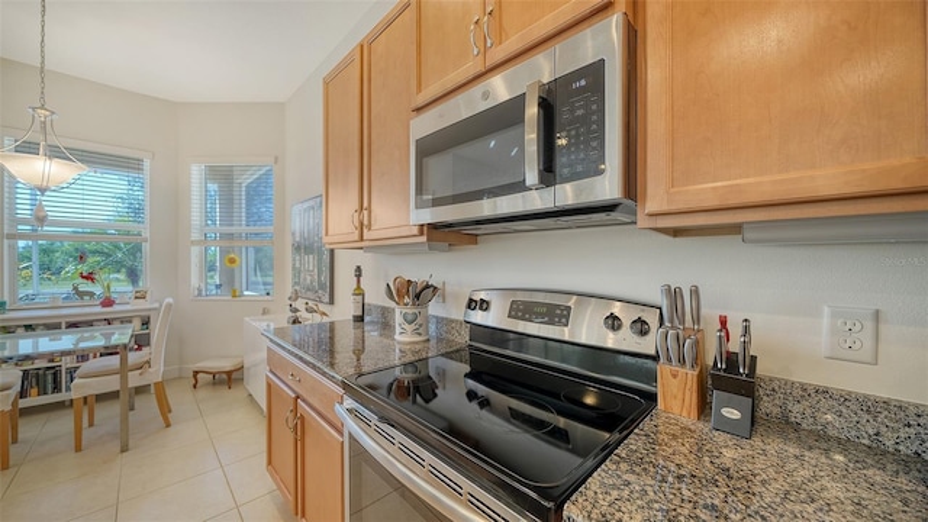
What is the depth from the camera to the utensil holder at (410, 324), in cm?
156.3
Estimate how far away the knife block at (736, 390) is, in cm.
72.9
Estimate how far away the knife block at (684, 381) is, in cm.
81.5
